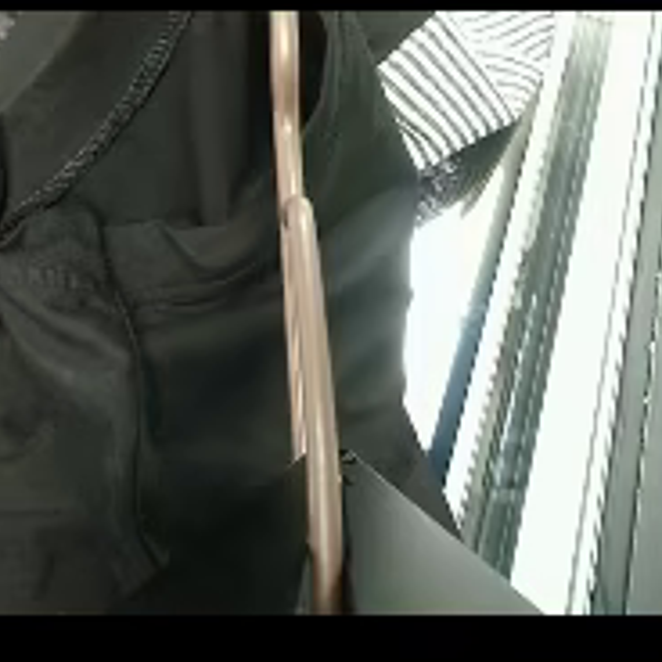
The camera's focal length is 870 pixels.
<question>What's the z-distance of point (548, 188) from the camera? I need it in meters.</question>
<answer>0.547 m</answer>
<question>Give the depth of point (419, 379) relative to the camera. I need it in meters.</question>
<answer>0.456 m</answer>
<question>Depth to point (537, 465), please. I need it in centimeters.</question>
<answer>44.3 cm</answer>
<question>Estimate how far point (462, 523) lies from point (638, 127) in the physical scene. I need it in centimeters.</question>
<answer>31.8 cm</answer>
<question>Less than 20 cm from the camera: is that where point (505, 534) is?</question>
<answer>nope</answer>
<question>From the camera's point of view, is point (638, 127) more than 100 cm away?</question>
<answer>nope</answer>
